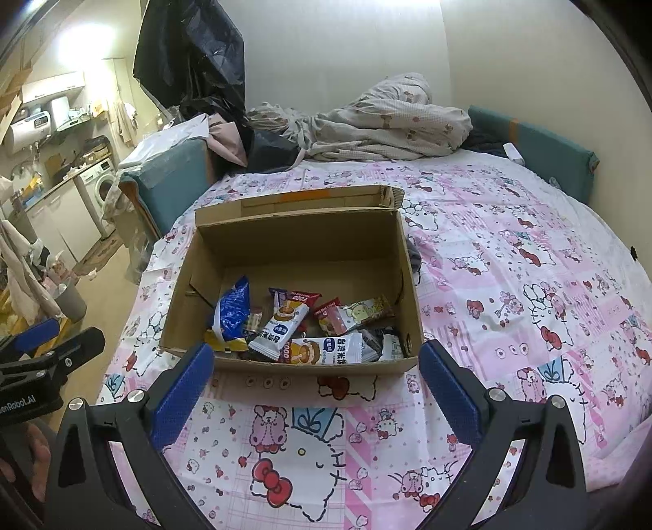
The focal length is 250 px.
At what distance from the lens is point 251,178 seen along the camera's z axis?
34.57 inches

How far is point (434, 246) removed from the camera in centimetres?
42.8

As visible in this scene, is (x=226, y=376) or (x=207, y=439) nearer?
(x=207, y=439)

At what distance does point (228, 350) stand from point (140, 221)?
0.52 m

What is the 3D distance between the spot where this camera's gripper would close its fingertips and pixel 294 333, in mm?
200

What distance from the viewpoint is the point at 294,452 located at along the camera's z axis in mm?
220

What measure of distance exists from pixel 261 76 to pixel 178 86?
555mm

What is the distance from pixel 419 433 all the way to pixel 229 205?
0.47 m

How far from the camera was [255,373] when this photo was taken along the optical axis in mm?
305

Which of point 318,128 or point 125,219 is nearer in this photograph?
point 125,219

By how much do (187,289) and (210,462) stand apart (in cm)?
22.3

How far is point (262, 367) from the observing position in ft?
0.79

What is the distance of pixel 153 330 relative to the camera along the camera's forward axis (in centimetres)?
36.9

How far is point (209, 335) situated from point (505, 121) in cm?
143.1

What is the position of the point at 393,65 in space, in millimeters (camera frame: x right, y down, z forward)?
(501, -1323, 1148)

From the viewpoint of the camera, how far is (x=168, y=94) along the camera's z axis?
0.92 metres

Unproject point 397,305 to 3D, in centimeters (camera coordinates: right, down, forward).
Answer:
(10.6, 4.5, 31.3)

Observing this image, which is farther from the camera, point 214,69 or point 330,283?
point 214,69

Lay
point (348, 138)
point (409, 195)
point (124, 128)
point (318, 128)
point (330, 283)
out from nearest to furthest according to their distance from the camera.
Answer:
point (330, 283), point (409, 195), point (348, 138), point (318, 128), point (124, 128)

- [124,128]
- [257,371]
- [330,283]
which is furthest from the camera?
[124,128]

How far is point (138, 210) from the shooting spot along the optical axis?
525 millimetres

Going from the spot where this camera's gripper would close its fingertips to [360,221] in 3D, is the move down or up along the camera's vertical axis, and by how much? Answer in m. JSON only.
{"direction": "up", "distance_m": 0.100}

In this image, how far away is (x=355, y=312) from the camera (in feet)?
1.00

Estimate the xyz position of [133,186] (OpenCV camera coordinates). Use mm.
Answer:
(-451, -210, 473)

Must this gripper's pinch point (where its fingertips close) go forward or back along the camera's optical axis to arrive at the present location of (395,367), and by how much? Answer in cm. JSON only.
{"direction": "forward", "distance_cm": 10.4}

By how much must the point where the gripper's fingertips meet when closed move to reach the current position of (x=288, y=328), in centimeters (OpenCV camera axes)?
(-3.3, 3.1, 16.3)

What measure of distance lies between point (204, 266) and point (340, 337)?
21.9 centimetres
